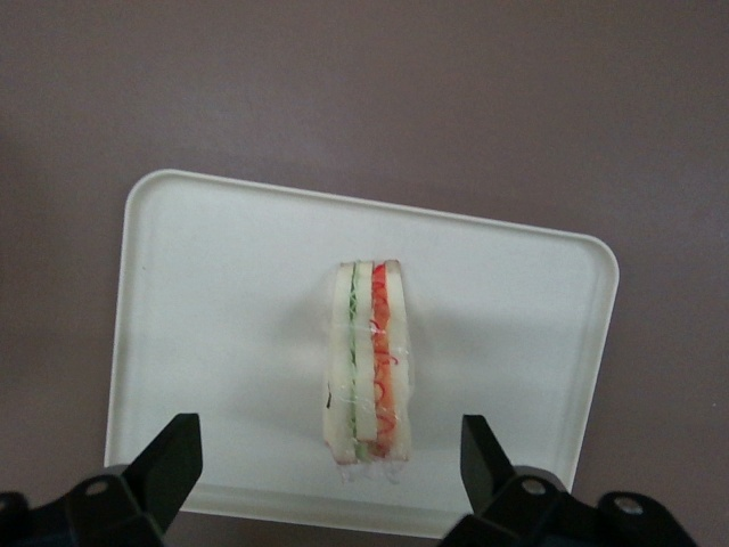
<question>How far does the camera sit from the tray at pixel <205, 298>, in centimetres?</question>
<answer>around 34.4 centimetres</answer>
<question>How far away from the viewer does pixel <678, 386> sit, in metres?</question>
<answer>around 0.376 metres</answer>
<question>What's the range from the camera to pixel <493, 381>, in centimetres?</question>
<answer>around 36.5 centimetres</answer>
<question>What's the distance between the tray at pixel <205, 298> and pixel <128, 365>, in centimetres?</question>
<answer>around 8.2 centimetres</answer>
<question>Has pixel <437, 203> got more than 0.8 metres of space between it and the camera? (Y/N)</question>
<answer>N</answer>
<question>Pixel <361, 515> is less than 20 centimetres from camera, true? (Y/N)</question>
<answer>N</answer>
